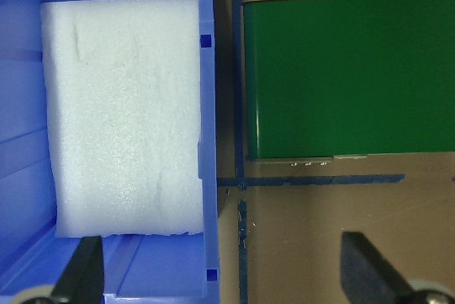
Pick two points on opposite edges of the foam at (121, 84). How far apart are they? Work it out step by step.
True size ~ 25.1 cm
Edges: (119, 0), (126, 232)
Apparent size = sqrt((126 - 119)**2 + (232 - 0)**2) = 232 px
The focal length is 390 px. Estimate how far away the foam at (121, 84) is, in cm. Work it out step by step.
Distance = focal length * true size / apparent size = 390 * 25.1 / 232 = 42.2 cm
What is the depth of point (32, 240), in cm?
39.0
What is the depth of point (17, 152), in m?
0.369
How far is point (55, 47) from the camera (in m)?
0.423
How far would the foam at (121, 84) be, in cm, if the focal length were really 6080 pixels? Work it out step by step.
Distance = focal length * true size / apparent size = 6080 * 25.1 / 232 = 657.8 cm
